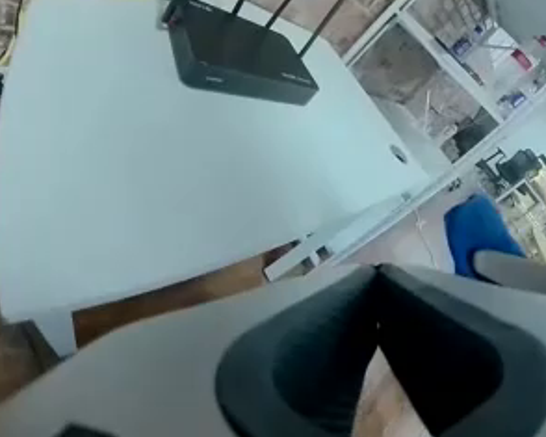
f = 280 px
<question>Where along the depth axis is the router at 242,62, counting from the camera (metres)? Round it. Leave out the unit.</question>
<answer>0.39</answer>
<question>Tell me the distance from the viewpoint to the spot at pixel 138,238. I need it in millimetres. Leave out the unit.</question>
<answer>259</answer>
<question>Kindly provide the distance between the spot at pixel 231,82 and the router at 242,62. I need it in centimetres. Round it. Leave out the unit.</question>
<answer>4</answer>
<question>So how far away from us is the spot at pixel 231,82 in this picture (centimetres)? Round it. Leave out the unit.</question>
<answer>39</answer>
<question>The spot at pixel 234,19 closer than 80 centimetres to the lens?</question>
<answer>yes</answer>
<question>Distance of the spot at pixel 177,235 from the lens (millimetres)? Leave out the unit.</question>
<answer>280</answer>
